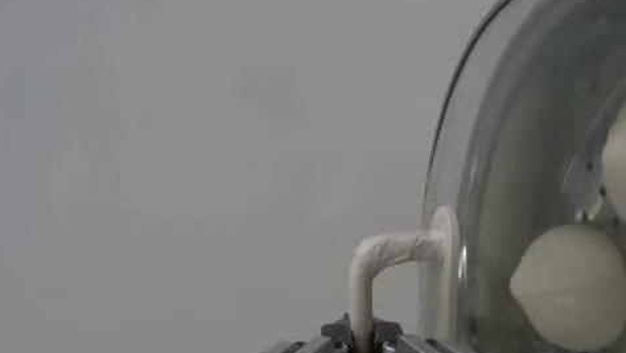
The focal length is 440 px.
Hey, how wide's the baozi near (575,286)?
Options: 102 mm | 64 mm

64 mm

